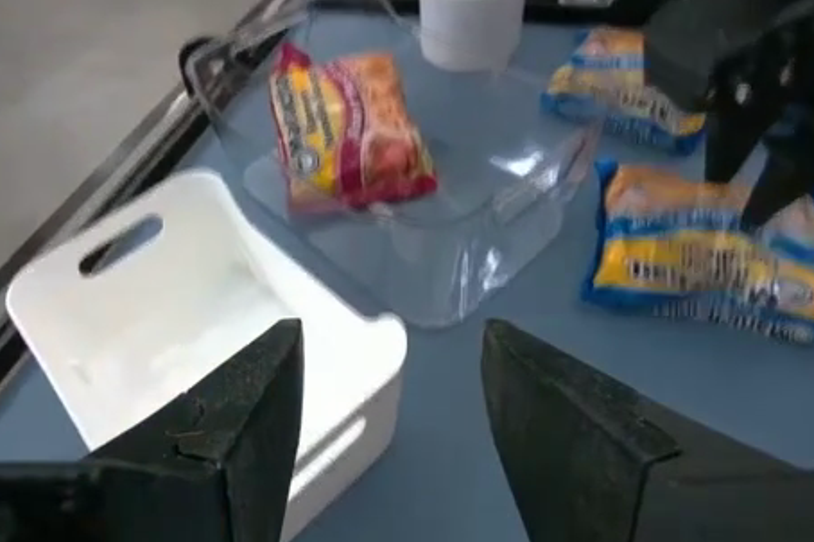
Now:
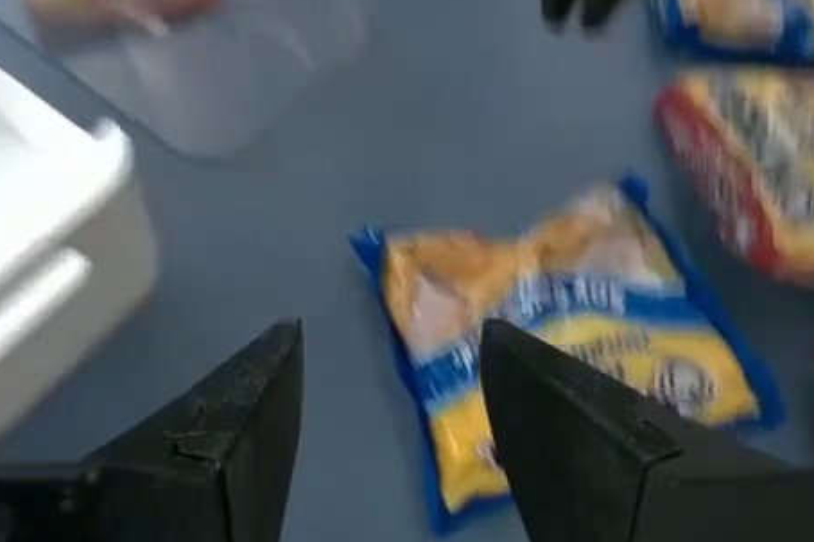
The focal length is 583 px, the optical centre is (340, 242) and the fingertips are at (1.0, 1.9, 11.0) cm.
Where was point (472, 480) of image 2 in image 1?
out of view
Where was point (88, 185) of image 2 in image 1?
[384, 370]
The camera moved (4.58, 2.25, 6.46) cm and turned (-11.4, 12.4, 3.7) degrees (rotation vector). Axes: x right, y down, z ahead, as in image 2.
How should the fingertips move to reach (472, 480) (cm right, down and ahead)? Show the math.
Same point in image 1: out of view, so can't triangulate
Depth ≈ 19.8 cm
Right of the camera = (x − centre x) × depth ÷ focal length = (472 − 340) × 19.8 ÷ 583 = 4.5 cm
Down from the camera = (y − centre y) × depth ÷ focal length = (480 − 242) × 19.8 ÷ 583 = 8.1 cm
Offset = (right, down, depth) − fingertips = (4.5, 8.1, 19.8) − (1.0, 1.9, 11.0) = (3.5, 6.2, 8.8) cm
Between the fingers? no
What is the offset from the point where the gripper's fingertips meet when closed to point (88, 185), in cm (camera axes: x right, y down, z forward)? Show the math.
Same point in image 1: (384, 370)
Lens distortion: small
With the camera's turn undone = (384, 370) rotated by (11.4, -12.4, -3.7) degrees = (262, 253)
Disparity in x = 262 − 88 = 174 px
Pixels from centre = 262 − 340 = -78 px
Depth = (focal length × move right − pixels from centre × move ahead) ÷ disparity = (583 × 4.58 − (-78) × 6.46) ÷ 174 = (2670.14 − (-503.88)) ÷ 174 = 3174.02 ÷ 174 = 18.2 cm
Right of the camera = (x − centre x) × depth ÷ focal length = (88 − 340) × 18.2 ÷ 583 = -7.9 cm
Down from the camera = (y − centre y) × depth ÷ focal length = (185 − 242) × 18.2 ÷ 583 = -1.8 cm
Offset = (right, down, depth) − fingertips = (-7.9, -1.8, 18.2) − (1.0, 1.9, 11.0) = (-8.9, -3.7, 7.2) cm
Between the fingers? no
